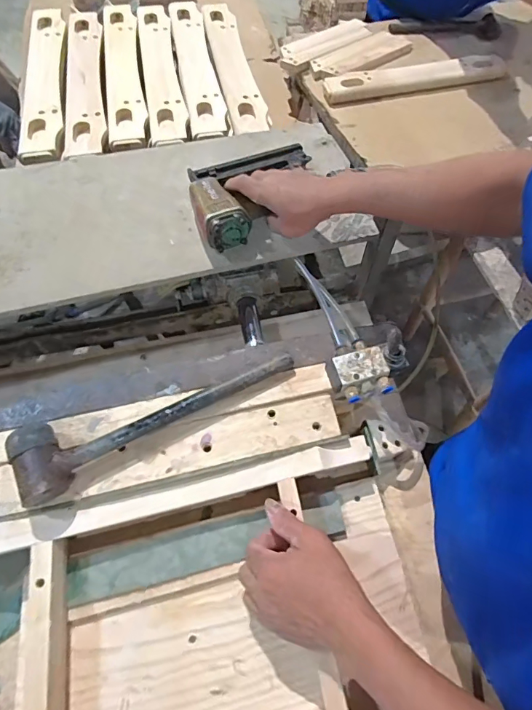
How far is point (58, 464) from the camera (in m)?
0.491
